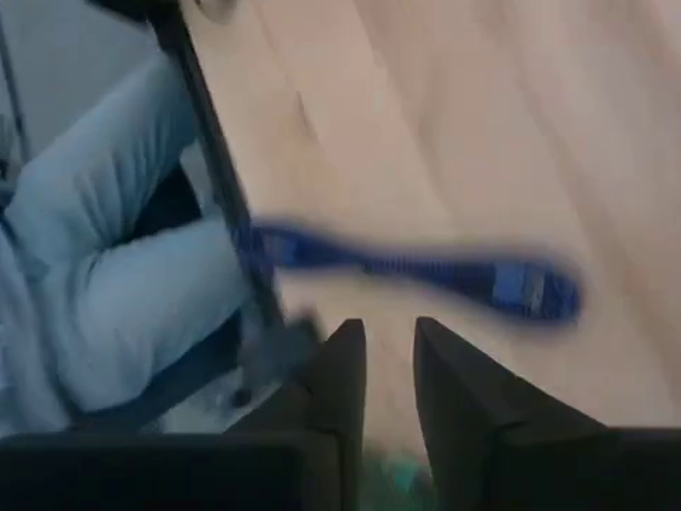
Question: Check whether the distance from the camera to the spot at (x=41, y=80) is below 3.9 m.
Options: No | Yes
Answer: Yes

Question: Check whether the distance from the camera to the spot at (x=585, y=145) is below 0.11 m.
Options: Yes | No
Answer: No

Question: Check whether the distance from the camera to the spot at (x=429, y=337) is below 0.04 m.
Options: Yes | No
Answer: No

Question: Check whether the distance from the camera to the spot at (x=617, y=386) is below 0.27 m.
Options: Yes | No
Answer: Yes

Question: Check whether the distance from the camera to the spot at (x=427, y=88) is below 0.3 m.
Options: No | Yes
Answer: Yes

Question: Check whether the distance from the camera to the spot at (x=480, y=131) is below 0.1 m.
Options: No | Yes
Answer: No

